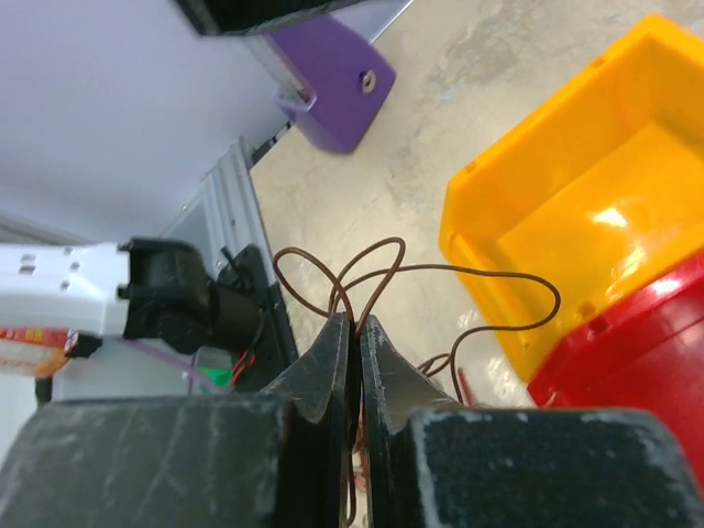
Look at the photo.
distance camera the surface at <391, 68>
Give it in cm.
Around 45.5 cm.
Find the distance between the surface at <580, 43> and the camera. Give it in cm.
Around 33.9 cm.
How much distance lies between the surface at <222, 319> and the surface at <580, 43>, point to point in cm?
Around 38.7 cm.
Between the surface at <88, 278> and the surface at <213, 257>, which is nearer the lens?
The surface at <88, 278>.
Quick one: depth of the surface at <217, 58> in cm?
Around 52.8 cm.
